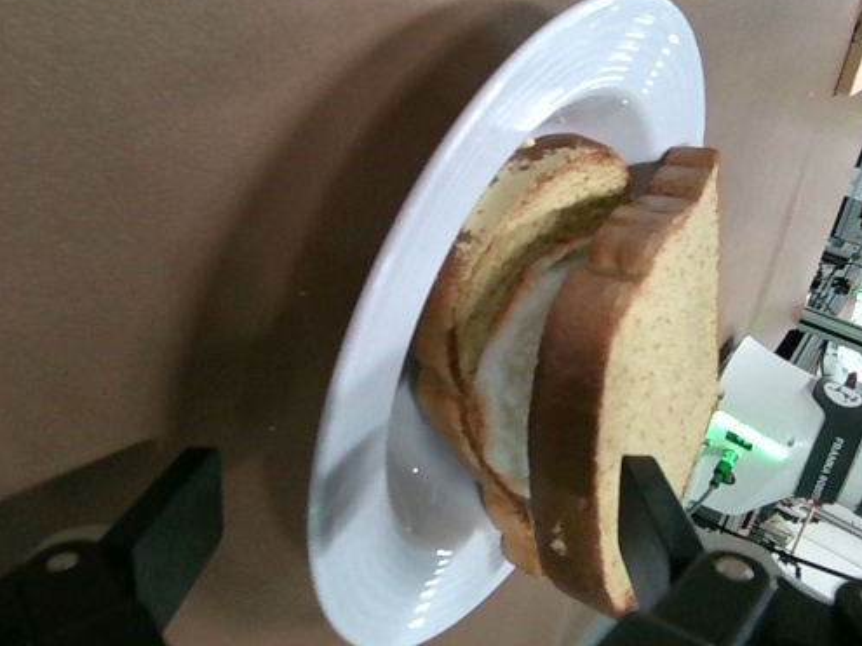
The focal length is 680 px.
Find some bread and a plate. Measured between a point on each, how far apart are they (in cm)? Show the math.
Bread: pixel (626, 375), depth ≈ 17.7 cm
Plate: pixel (401, 537), depth ≈ 19.8 cm
Difference across the image ≈ 8.0 cm
Depth difference = 19.8 - 17.7 = 2.1 cm
Distance = sqrt(difference across the image^2 + depth difference^2) = sqrt(8.0^2 + 2.1^2) = 8.3 cm
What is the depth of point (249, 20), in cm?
13.1
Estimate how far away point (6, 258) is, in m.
0.109
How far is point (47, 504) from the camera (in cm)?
13.0
